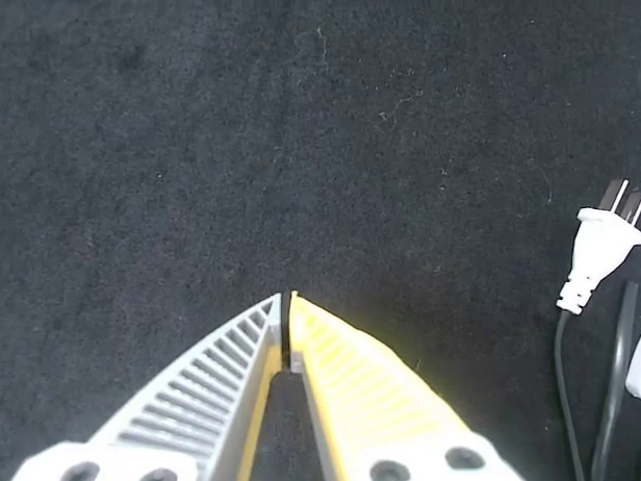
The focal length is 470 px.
<question>Which object has the greater depth, the spot at (300,436) or the spot at (465,65)?</question>
<answer>The spot at (465,65).</answer>
<question>Which object has the greater depth, the spot at (515,360) or the spot at (195,391)?</question>
<answer>The spot at (515,360).</answer>
<question>Does the gap between the lens and the spot at (202,172) exceed 30 cm?</question>
<answer>Nope.</answer>
<question>From the camera, how far is the plug seen at (604,242)?</question>
<answer>17.7 cm.</answer>
<question>What is the depth value of the spot at (114,190)?</question>
<answer>17.7 cm.</answer>
<question>I want to know how far the spot at (546,321) is from the camera.</question>
<answer>18.0 cm.</answer>
